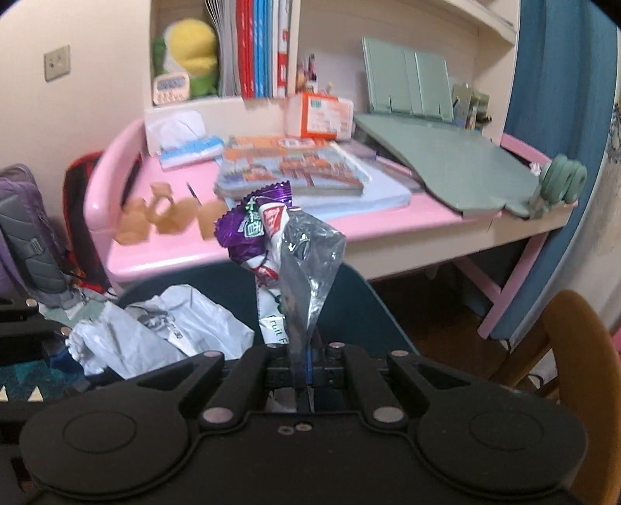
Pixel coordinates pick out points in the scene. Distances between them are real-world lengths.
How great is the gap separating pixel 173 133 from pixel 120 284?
0.318m

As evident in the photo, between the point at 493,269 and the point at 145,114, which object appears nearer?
the point at 145,114

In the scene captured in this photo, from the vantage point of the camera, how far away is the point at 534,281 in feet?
2.696

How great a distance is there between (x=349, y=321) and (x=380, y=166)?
0.300 m

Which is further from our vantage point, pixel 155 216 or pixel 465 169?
pixel 465 169

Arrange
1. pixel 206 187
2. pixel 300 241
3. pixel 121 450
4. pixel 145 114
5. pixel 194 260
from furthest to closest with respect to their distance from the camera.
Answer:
1. pixel 145 114
2. pixel 206 187
3. pixel 194 260
4. pixel 300 241
5. pixel 121 450

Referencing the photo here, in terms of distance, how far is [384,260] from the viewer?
0.376m

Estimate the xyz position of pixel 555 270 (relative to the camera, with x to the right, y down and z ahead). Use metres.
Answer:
(0.895, 0.030, 0.752)

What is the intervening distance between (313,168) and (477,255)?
3.345 feet

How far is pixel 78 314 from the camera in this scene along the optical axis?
1.973ft

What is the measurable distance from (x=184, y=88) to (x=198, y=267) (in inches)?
16.87

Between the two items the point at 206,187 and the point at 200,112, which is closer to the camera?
the point at 206,187

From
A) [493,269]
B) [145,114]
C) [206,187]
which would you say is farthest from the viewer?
[493,269]

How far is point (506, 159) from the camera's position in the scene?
0.584 metres

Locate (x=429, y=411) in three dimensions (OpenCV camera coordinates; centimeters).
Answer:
(2.8, 3.4, 5.5)

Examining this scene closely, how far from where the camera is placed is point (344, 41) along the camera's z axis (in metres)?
0.631

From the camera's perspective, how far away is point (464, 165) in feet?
1.565

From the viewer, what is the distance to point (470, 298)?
3.824ft

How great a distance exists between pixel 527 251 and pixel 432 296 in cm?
52.5

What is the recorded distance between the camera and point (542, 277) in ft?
2.602

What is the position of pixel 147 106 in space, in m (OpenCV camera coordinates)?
(-0.310, -0.305, 0.442)

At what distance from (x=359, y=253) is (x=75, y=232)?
74.8 centimetres

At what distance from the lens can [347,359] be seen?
0.091 m
